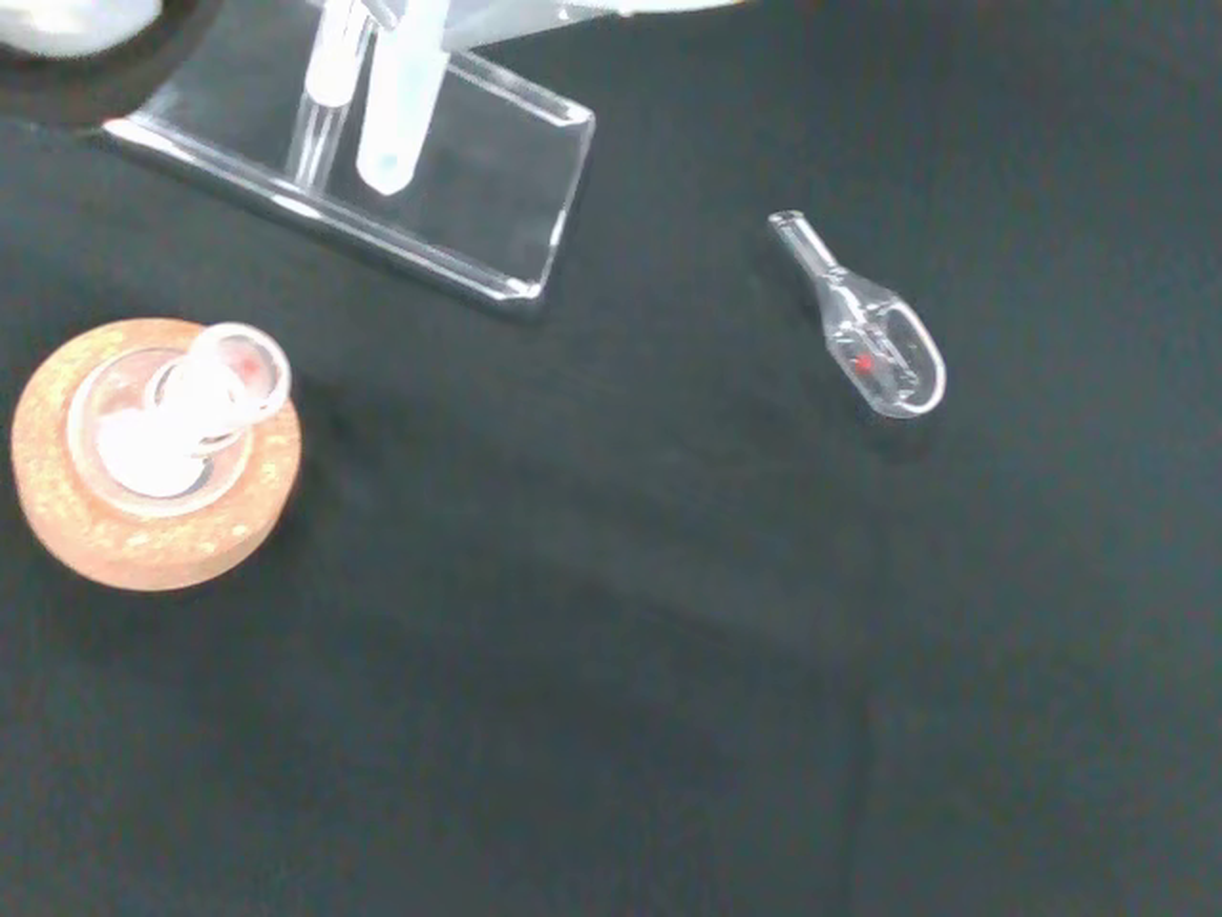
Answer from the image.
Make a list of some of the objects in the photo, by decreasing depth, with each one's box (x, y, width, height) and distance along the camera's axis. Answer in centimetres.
1. clear glass flask: [769, 210, 176, 208], 50.0 cm
2. clear acrylic stand: [105, 0, 491, 313], 46.0 cm
3. round cork stand: [11, 319, 291, 273], 34.0 cm
4. clear glass flask: [67, 323, 223, 195], 33.3 cm

